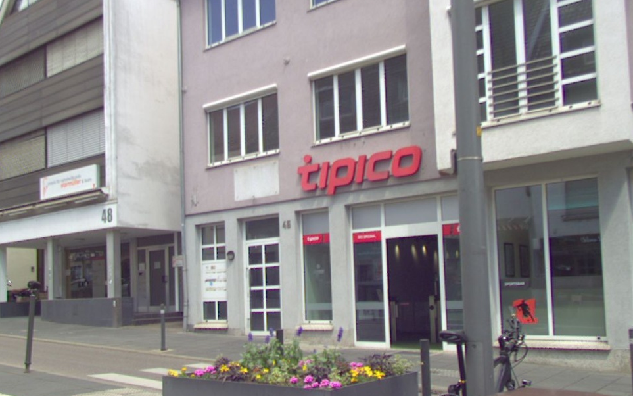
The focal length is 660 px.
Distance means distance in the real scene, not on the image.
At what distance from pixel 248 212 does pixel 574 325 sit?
7473mm

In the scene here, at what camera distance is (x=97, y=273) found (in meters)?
23.2

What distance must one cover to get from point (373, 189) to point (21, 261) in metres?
19.5

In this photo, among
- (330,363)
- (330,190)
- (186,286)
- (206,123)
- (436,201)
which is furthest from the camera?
(186,286)

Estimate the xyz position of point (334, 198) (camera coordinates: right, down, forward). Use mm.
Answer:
(358, 23, 14319)

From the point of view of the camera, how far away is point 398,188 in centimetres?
1348

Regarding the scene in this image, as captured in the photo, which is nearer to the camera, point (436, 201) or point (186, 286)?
point (436, 201)

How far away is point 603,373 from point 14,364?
9854 millimetres

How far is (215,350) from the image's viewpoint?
13.3 m

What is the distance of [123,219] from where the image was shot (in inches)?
737

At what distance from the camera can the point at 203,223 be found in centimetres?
1653

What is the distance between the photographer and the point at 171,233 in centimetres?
2073

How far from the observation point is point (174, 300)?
20515 millimetres

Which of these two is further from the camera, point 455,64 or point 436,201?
point 436,201

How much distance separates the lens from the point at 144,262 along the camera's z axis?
22055 mm

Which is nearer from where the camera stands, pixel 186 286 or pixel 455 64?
pixel 455 64

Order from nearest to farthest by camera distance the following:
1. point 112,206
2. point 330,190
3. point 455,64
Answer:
point 455,64
point 330,190
point 112,206

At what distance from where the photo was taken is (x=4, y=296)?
22556 mm

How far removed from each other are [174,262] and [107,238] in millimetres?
2551

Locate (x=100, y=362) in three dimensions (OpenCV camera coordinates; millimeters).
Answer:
(-3905, 2892, 11355)

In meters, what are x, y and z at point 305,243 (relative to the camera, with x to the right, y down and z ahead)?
(-0.28, 1.02, 14.90)

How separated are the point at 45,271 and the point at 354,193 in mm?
16052

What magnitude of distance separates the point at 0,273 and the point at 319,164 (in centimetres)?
1442
